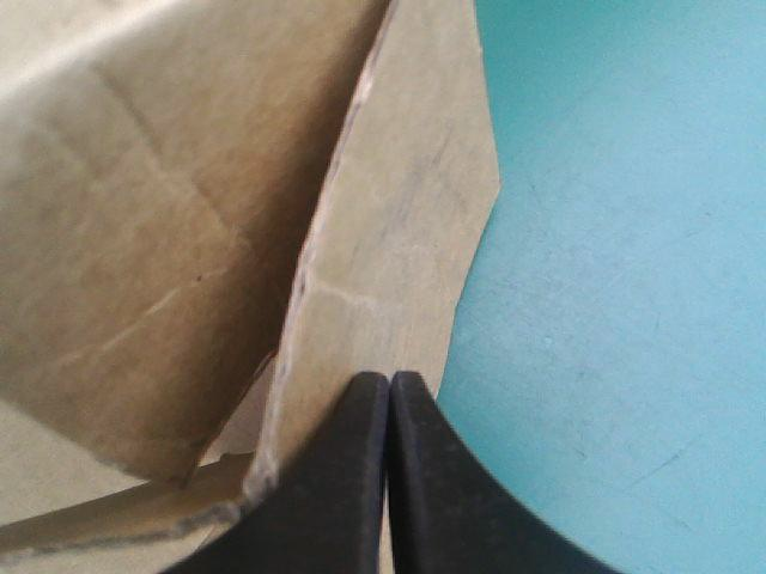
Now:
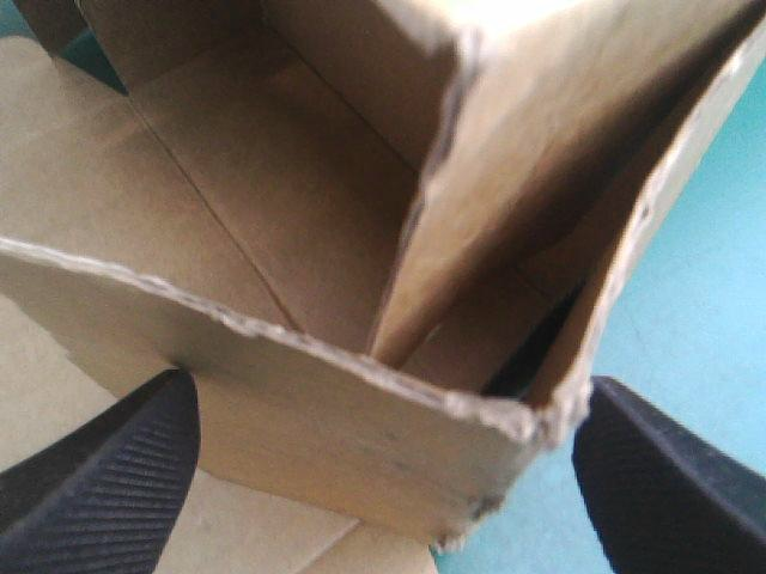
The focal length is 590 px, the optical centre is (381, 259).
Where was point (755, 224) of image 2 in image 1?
[659, 43]
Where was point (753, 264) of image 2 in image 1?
[655, 93]
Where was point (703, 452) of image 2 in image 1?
on the gripper
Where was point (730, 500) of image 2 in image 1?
on the gripper
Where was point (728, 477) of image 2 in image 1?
on the gripper
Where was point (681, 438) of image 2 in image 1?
on the gripper
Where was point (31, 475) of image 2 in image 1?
on the gripper
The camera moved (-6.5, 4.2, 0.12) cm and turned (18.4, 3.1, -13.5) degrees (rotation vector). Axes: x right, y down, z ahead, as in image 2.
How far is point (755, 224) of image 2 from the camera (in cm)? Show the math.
In image 1: (659, 43)
Lens distortion: small
Without the rotation = (659, 43) rotated by (-18.4, -3.1, 13.5) degrees = (628, 304)
Parallax in x = 628 - 755 = -127 px
Pixels from centre = 628 - 381 = 247 px
Depth = (focal length * move right - pixels from centre * move ahead) / parallax = (590 * (-6.5) - 247 * 0.12) / (-127) = (-3835 - 29.64) / (-127) = -3864.64 / (-127) = 30.4 cm
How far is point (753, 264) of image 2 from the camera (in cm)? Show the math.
In image 1: (655, 93)
Lens distortion: small
Without the rotation = (655, 93) rotated by (-18.4, -3.1, 13.5) degrees = (620, 348)
Parallax in x = 620 - 753 = -133 px
Pixels from centre = 620 - 381 = 239 px
Depth = (focal length * move right - pixels from centre * move ahead) / parallax = (590 * (-6.5) - 239 * 0.12) / (-133) = (-3835 - 28.68) / (-133) = -3863.68 / (-133) = 29.1 cm
